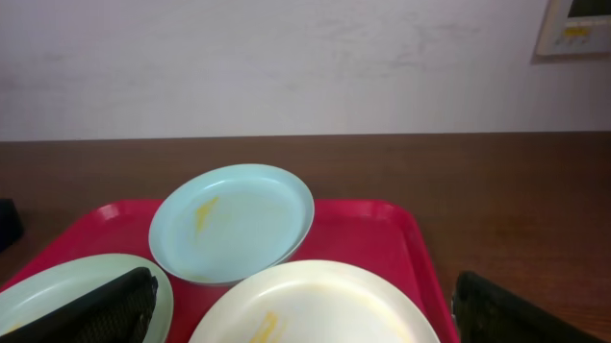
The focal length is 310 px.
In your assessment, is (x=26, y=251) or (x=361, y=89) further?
(x=361, y=89)

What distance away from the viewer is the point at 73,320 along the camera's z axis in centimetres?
6.3

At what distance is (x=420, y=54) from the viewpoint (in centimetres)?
54.4

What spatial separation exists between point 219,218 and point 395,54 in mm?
407

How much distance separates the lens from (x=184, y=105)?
0.620 metres

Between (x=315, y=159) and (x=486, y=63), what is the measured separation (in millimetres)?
344

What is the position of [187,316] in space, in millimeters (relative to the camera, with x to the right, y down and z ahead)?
(-107, 132, 280)

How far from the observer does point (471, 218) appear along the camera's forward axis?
0.380 meters

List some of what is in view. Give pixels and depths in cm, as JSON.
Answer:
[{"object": "cream plate", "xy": [324, 306], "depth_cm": 27.3}, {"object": "back mint plate", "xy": [233, 219], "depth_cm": 38.3}, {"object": "red tray", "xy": [382, 230], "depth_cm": 36.9}]

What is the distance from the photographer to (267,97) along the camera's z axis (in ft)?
1.971

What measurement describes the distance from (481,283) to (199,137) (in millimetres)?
635

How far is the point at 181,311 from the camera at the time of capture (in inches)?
11.19

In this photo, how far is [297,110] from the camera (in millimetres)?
608

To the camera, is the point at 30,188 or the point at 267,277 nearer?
the point at 267,277

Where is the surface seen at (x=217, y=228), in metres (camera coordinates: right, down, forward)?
(-0.105, 0.068, 0.372)

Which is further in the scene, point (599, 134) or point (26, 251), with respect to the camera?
point (599, 134)

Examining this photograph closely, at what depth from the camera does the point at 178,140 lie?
64.0 centimetres

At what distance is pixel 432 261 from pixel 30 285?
39.6 cm
